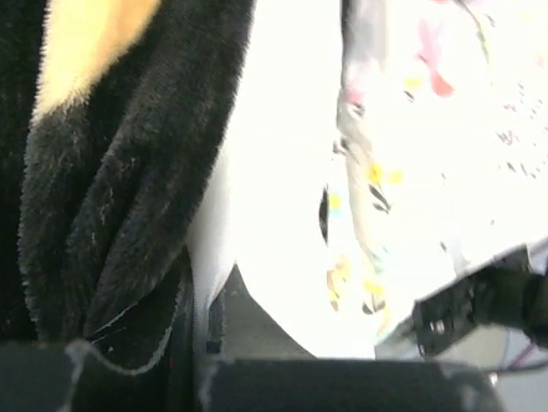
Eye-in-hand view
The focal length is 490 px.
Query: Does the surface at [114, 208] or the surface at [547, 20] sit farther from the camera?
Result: the surface at [547, 20]
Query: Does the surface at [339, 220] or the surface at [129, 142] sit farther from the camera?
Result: the surface at [339, 220]
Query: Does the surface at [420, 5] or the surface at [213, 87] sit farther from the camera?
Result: the surface at [420, 5]
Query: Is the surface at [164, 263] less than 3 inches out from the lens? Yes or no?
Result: no
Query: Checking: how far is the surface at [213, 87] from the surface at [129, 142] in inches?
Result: 1.0 inches
